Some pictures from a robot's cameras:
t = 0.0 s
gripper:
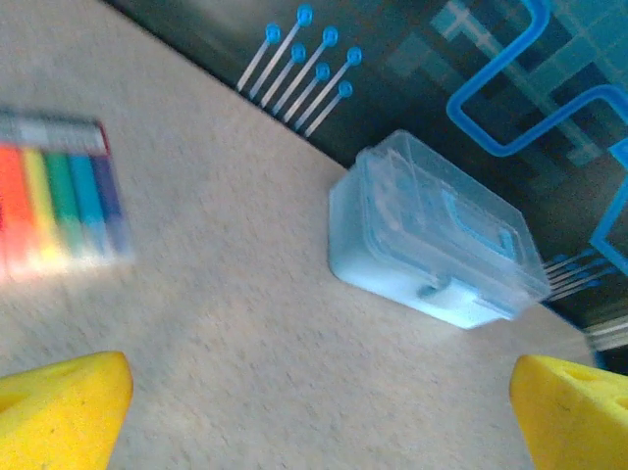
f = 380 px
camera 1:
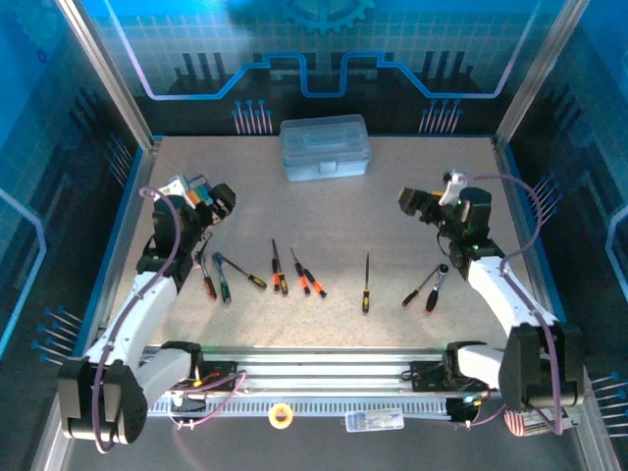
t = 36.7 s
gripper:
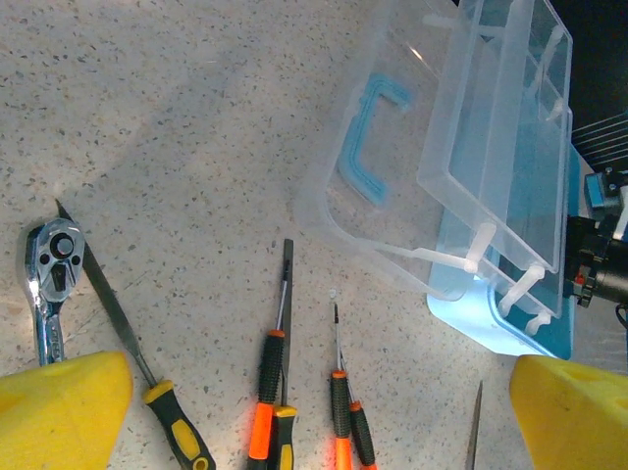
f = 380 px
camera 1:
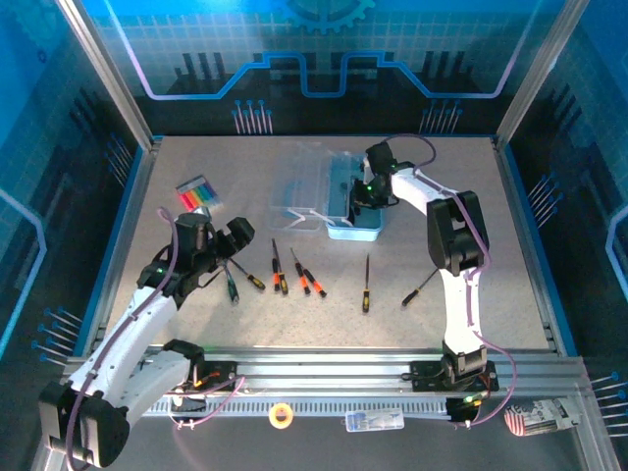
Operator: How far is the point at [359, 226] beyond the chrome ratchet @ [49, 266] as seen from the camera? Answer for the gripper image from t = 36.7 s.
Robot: Around 0.148 m
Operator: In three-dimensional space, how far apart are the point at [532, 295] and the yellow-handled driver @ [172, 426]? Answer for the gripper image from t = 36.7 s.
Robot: Around 0.286 m
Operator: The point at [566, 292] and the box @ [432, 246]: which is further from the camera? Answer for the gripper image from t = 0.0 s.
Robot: The point at [566, 292]
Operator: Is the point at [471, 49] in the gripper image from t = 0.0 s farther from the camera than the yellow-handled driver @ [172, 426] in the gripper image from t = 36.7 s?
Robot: Yes
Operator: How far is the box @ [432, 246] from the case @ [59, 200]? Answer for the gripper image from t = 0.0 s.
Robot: Around 0.327 m
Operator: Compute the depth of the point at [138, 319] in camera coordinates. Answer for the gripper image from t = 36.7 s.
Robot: Around 0.217 m
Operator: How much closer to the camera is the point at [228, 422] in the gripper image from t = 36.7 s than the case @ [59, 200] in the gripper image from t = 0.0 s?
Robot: 0.037 m
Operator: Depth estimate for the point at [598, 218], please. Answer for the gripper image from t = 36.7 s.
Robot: Around 0.369 m
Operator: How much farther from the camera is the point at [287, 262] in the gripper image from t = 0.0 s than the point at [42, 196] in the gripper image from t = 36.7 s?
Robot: 0.199 m
